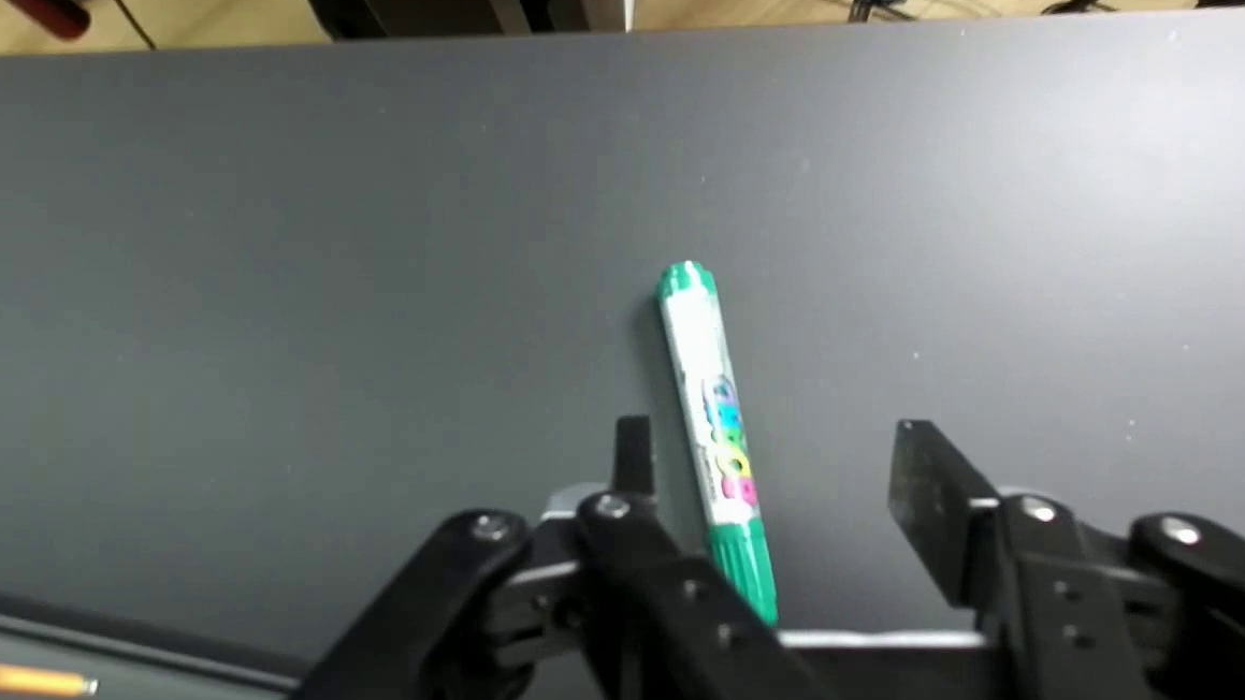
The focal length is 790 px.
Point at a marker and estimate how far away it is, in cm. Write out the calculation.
Pixel: (719, 441)
Edges: (690, 451), (746, 440)
Apparent size = √((746 − 690)² + (451 − 440)²) = 57 px
Real size ≈ 1.8 cm
Distance = focal length × real size ÷ apparent size = 790 × 1.8 ÷ 57 = 24.9 cm
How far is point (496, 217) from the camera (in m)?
0.291
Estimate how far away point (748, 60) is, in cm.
29.3
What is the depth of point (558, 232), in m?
0.287
